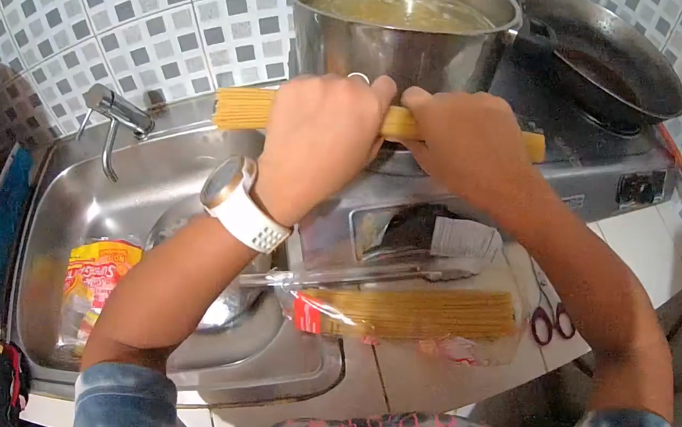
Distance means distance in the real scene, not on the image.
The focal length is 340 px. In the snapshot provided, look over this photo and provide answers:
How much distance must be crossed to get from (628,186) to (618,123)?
0.118 meters

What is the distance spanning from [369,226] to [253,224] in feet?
0.641

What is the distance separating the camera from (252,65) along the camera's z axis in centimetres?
57.5

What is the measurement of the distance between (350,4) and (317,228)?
29.5 cm

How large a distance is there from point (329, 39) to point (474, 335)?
0.372 m

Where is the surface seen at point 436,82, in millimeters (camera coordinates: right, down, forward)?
(108, -150, 354)

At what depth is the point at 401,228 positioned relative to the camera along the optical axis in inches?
14.57

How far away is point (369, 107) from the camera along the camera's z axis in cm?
20.1

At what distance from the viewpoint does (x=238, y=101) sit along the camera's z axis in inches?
9.07

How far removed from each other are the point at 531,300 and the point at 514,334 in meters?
0.056

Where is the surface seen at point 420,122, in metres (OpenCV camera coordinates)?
(0.054, -0.063, 0.221)

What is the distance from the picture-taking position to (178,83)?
1.837 feet

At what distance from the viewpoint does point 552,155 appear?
0.390 metres

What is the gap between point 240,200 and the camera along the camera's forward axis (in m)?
0.189

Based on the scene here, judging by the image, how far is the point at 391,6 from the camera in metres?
0.388

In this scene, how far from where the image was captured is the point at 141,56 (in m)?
0.485

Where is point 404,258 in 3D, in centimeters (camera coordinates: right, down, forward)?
(7.3, 5.2, 38.4)
